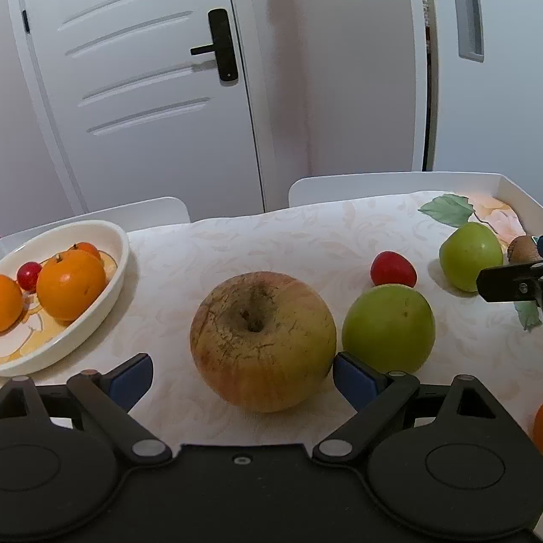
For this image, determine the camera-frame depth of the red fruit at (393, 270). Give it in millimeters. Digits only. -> 203
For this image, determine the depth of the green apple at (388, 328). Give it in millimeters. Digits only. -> 139
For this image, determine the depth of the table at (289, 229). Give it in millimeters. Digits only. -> 293
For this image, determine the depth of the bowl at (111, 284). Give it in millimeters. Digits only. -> 215
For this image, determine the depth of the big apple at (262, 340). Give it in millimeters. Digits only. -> 132
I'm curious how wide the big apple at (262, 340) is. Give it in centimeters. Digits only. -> 6.9
